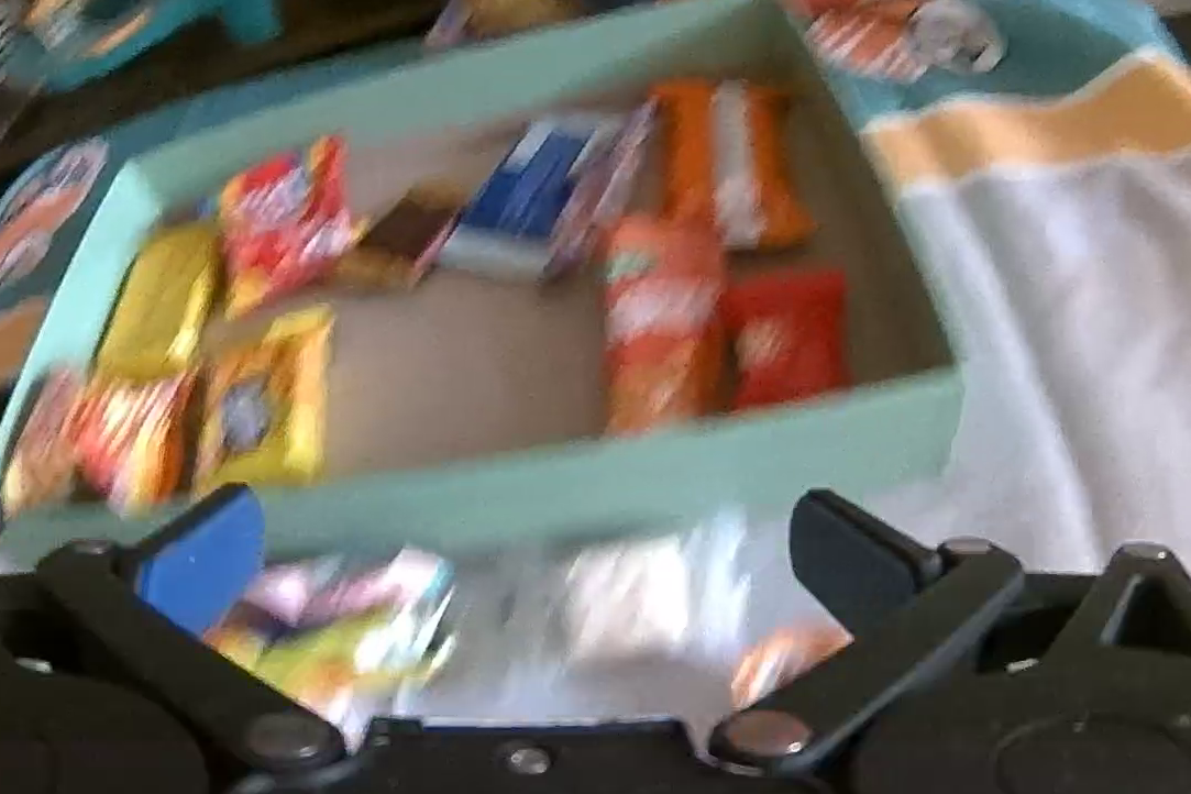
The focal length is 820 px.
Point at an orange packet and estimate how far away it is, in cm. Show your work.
Location: (728, 184)
Edges: (666, 171), (784, 157)
Apparent size = sqrt((784 - 666)^2 + (171 - 157)^2) = 119 px
Real size: about 5.2 cm
Distance = focal length * real size / apparent size = 820 * 5.2 / 119 = 35.8 cm
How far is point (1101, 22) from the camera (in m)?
0.319
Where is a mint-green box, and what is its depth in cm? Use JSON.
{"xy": [869, 437], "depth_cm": 22.4}
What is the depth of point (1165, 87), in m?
0.293
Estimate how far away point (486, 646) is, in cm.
25.6
